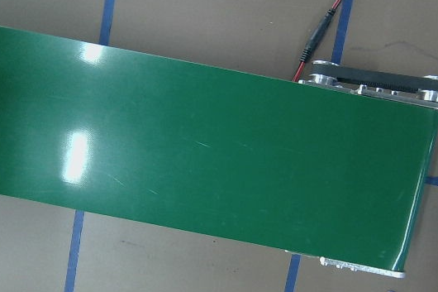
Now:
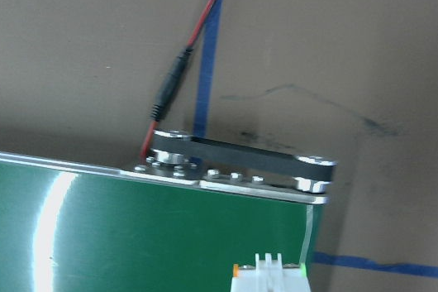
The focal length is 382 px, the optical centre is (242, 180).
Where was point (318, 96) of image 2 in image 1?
[423, 50]
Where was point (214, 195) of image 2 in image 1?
[366, 99]
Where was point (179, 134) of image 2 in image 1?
[333, 63]
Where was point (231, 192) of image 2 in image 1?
[379, 97]
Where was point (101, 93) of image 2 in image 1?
[263, 42]
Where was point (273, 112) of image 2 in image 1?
[389, 60]
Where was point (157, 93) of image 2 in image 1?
[305, 43]
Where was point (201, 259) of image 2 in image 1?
[352, 147]
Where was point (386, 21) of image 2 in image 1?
out of view
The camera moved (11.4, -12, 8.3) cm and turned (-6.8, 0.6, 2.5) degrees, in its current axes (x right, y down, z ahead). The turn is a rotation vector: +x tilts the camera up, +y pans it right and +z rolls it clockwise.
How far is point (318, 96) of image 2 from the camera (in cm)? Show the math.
Same point in image 1: (423, 50)
Lens distortion: small
Without the rotation = (423, 50) rotated by (6.8, -0.6, -2.5) degrees = (420, -10)
Disparity in y = -10 − 96 = -106 px
Pixels from centre = -10 − 180 = -190 px
Depth = (focal length × move down − pixels from centre × move ahead) ÷ disparity = (382 × (-12) − (-190) × 8.3) ÷ (-106) = (-4584 − (-1577)) ÷ (-106) = -3007 ÷ (-106) = 28.4 cm
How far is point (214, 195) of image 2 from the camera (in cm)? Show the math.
Same point in image 1: (366, 99)
Lens distortion: small
Without the rotation = (366, 99) rotated by (6.8, -0.6, -2.5) degrees = (361, 45)
Disparity in y = 45 − 195 = -150 px
Pixels from centre = 45 − 180 = -135 px
Depth = (focal length × move down − pixels from centre × move ahead) ÷ disparity = (382 × (-12) − (-135) × 8.3) ÷ (-150) = (-4584 − (-1120.5)) ÷ (-150) = -3463.5 ÷ (-150) = 23.1 cm
